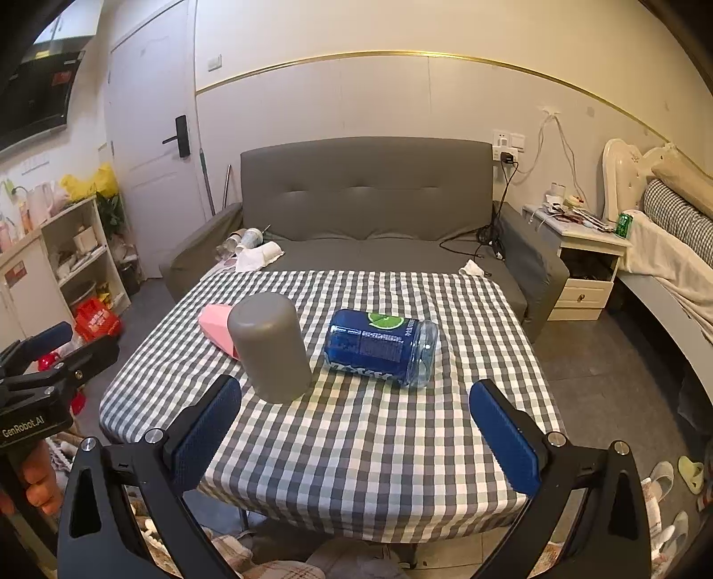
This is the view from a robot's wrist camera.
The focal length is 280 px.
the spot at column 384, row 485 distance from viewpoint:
19 centimetres
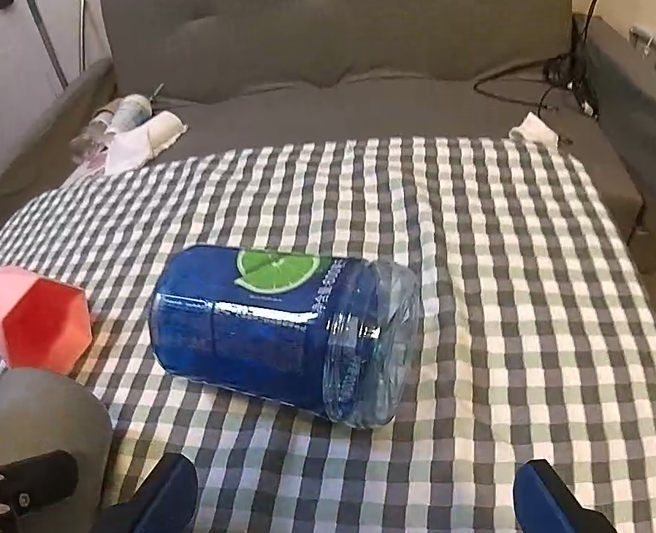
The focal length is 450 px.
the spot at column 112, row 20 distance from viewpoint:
98 centimetres
